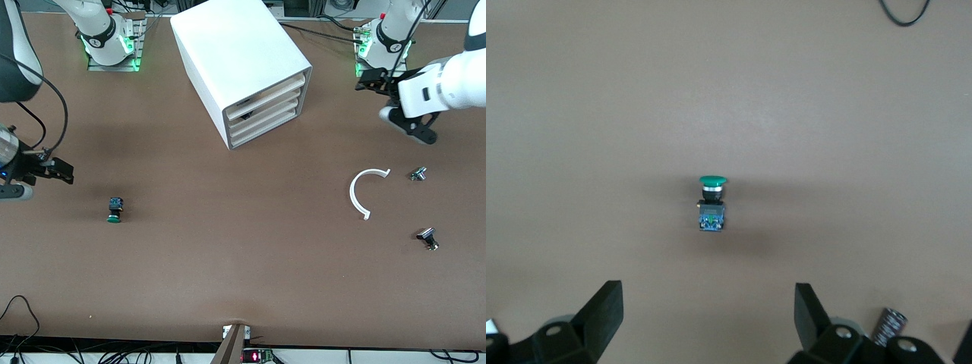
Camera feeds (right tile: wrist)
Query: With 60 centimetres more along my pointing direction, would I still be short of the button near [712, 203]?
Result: no
